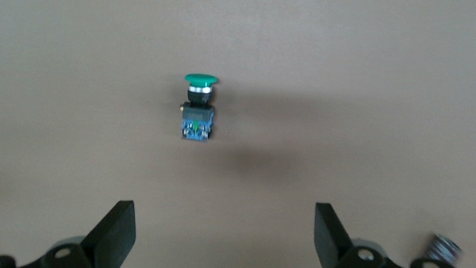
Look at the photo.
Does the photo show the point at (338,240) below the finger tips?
Yes
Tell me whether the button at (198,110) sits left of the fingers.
Yes
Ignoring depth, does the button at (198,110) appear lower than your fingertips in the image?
No
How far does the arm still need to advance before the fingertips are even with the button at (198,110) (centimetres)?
~20.6 cm
